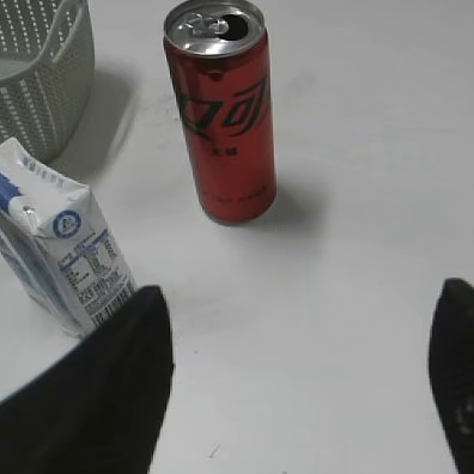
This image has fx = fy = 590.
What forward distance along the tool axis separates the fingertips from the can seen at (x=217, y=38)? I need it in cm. approx. 20.4 centimetres
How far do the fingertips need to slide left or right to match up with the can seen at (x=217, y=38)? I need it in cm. left: 3.9 centimetres
